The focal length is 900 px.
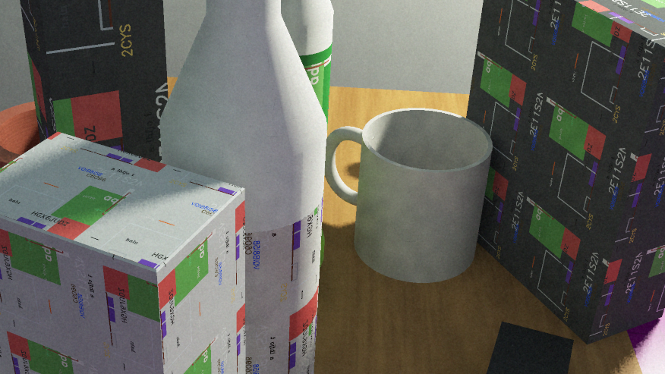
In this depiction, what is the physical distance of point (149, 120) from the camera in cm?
54.6

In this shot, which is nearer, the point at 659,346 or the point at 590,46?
the point at 590,46

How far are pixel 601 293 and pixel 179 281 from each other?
30.6 centimetres

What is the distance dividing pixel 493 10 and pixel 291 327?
26.3cm

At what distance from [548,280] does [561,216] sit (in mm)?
50

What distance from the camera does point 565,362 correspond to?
1.705ft

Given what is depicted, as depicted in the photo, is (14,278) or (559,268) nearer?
(14,278)

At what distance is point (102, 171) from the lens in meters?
0.374

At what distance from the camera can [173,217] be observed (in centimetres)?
34.9

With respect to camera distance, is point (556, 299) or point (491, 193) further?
point (491, 193)

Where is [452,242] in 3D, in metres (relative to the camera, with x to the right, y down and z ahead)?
(0.081, 0.037, 0.603)

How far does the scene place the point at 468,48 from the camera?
1045 millimetres

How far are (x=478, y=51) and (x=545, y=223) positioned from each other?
0.124 metres

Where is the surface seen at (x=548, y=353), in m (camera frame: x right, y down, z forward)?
(0.126, 0.098, 0.525)

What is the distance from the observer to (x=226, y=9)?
0.367 m

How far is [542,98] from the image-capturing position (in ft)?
1.827

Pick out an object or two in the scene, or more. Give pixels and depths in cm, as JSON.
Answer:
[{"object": "mug", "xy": [414, 202], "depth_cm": 58.1}]

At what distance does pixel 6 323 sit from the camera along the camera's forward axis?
1.237 ft
